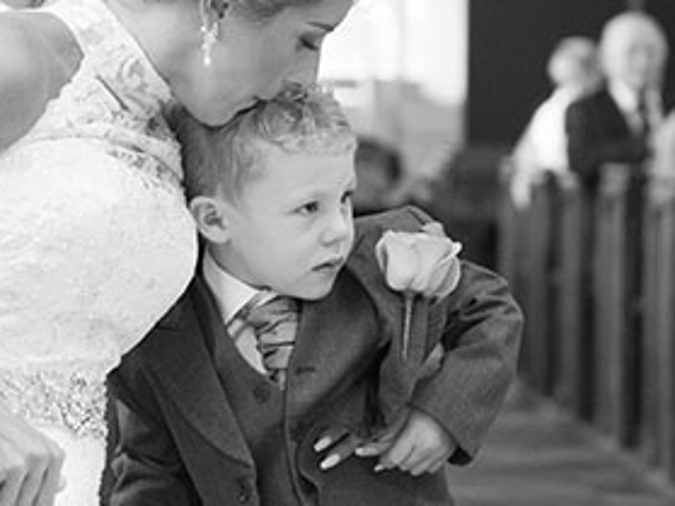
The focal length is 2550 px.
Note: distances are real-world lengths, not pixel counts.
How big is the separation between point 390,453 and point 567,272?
313 inches

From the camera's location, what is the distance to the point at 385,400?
312 centimetres

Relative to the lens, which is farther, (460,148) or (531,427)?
(460,148)

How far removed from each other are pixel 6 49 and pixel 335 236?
1.79 feet

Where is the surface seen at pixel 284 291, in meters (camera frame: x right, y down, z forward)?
(-0.06, 0.05, 3.07)

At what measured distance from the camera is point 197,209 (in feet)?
9.92

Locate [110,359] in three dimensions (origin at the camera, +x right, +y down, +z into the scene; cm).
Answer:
(-25, 12, 279)

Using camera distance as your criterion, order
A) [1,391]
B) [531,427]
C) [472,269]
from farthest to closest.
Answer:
[531,427], [472,269], [1,391]

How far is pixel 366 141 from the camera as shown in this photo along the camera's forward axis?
13.1 meters

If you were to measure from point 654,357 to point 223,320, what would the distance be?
19.9 feet

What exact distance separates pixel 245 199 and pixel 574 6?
14.8 m

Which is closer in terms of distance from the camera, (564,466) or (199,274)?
(199,274)

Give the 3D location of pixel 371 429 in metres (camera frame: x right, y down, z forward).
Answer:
(0.04, 0.22, 3.16)

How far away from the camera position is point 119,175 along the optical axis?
9.00 ft

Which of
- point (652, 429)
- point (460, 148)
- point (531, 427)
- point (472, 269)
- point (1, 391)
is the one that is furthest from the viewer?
point (460, 148)

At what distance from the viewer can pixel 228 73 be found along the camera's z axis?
9.13 feet

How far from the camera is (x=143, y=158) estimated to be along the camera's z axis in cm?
282

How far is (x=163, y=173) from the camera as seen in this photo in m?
2.86

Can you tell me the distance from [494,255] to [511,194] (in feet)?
6.00

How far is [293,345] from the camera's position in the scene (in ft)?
10.3

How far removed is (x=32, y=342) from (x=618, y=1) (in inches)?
596

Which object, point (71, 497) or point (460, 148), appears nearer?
point (71, 497)

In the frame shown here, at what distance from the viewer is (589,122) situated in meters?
11.8
